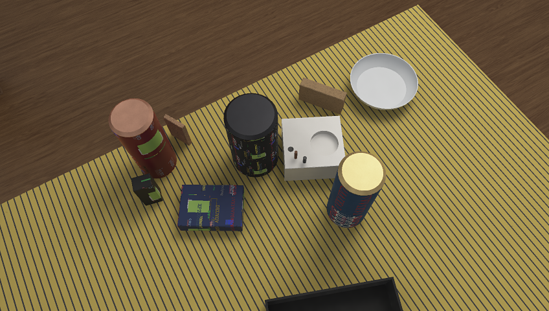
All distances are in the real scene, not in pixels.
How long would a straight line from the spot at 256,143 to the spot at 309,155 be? approximately 9.4 cm
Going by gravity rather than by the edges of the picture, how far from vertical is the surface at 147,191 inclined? approximately 0°
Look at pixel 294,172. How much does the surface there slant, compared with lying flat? approximately 90°
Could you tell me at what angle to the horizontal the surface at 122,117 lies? approximately 0°
